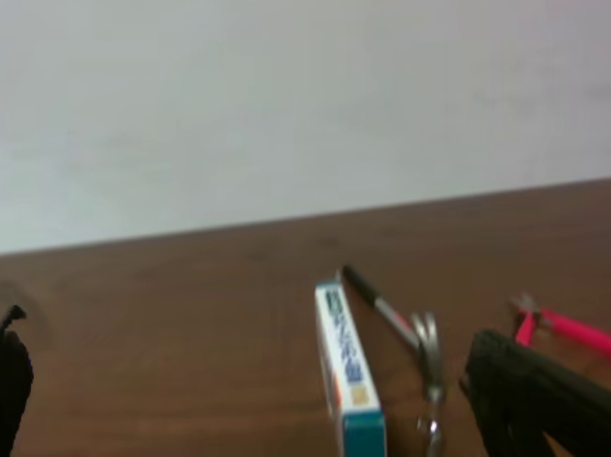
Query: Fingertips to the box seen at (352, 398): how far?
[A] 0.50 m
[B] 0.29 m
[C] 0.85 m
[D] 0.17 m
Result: [D] 0.17 m
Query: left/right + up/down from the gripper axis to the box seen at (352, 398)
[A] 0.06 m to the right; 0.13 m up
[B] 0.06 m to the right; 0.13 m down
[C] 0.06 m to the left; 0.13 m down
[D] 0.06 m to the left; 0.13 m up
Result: [B] 0.06 m to the right; 0.13 m down
